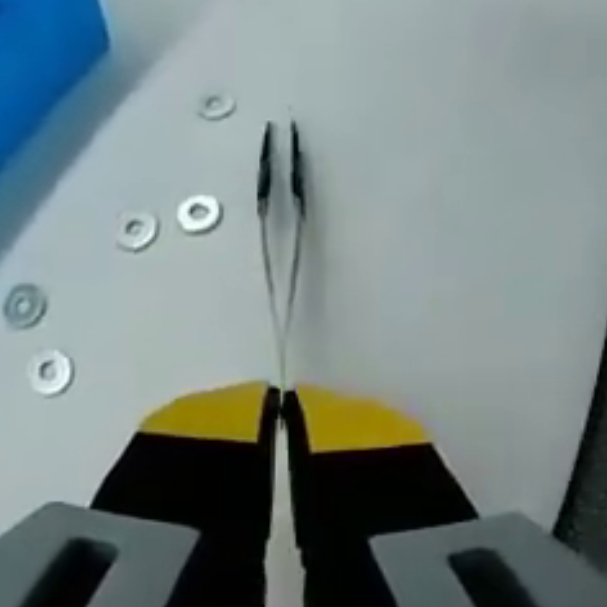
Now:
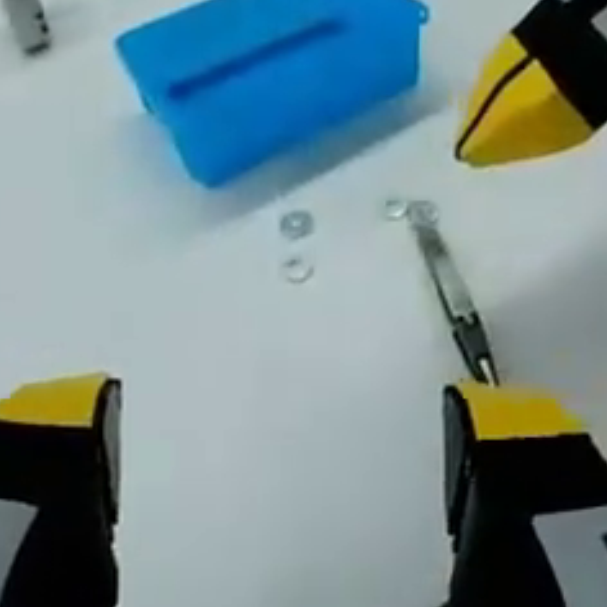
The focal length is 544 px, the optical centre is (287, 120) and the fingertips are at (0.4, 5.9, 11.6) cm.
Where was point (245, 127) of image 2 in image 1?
out of view
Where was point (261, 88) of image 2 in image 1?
out of view
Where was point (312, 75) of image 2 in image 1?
out of view
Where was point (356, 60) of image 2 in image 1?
[31, 40]
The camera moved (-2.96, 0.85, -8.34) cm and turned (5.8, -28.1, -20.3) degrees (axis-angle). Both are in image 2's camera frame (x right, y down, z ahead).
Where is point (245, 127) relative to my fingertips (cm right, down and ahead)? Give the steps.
Same point in image 1: out of view, so can't triangulate
Estimated depth ≈ 28.4 cm
Right of the camera = (x − centre x) × depth / focal length = (245 − 287) × 28.4 / 544 = -2.2 cm
Down from the camera = (y − centre y) × depth / focal length = (127 − 120) × 28.4 / 544 = 0.4 cm
Offset = (right, down, depth) − fingertips = (-2.2, 0.4, 28.4) − (0.4, 5.9, 11.6) = (-2.6, -5.5, 16.8) cm
If I closed now, would that point be between the fingertips? no
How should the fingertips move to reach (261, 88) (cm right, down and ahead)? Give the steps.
Same point in image 1: out of view, so can't triangulate
Estimated depth ≈ 27.7 cm
Right of the camera = (x − centre x) × depth / focal length = (261 − 287) × 27.7 / 544 = -1.3 cm
Down from the camera = (y − centre y) × depth / focal length = (88 − 120) × 27.7 / 544 = -1.6 cm
Offset = (right, down, depth) − fingertips = (-1.3, -1.6, 27.7) − (0.4, 5.9, 11.6) = (-1.7, -7.5, 16.1) cm
If I closed now, would that point be between the fingertips? no
